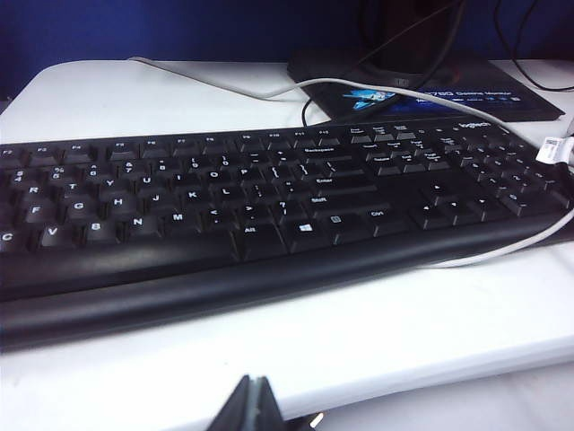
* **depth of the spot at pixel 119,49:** 49.0 cm
